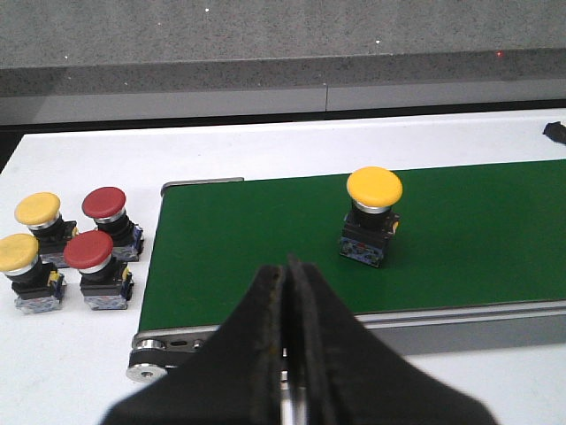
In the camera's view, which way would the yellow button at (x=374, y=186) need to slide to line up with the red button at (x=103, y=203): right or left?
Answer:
left
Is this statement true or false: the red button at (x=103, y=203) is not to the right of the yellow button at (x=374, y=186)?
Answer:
true
